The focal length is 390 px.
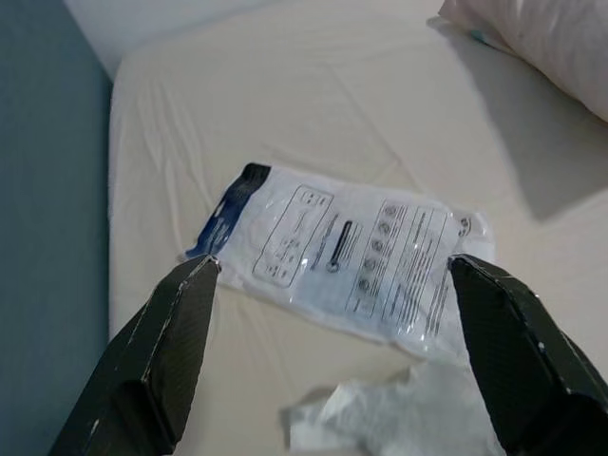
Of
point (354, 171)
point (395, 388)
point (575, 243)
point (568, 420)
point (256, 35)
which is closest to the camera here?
point (568, 420)

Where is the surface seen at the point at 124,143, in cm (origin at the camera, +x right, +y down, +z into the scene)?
(-27.6, -12.8, 59.1)

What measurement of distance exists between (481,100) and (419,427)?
16.38 inches

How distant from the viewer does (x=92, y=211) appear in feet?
1.649

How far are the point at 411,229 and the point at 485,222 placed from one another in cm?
7.6

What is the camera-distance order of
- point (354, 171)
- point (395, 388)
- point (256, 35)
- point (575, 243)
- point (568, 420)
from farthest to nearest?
point (256, 35)
point (354, 171)
point (575, 243)
point (395, 388)
point (568, 420)

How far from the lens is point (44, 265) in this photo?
0.369m

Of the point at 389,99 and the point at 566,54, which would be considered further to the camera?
the point at 389,99

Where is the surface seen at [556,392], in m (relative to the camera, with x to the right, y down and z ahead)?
(0.042, 0.028, 0.065)

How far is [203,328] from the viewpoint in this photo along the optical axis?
9.8 cm

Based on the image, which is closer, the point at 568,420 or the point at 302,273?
the point at 568,420

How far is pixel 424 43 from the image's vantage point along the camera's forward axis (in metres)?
0.614

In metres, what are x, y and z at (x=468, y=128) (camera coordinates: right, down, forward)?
(0.208, -0.128, 0.501)

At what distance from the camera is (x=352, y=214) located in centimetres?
45.6

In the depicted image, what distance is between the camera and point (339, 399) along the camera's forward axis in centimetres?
32.6

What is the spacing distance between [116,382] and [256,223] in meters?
0.409

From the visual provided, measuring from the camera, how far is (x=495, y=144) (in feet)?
1.574

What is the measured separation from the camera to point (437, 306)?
0.383 meters

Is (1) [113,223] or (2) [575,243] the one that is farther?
(1) [113,223]

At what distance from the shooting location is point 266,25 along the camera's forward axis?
0.736 m

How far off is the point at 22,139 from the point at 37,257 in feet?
0.410

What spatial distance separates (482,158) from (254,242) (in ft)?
0.962

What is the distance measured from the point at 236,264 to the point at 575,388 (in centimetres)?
40.2
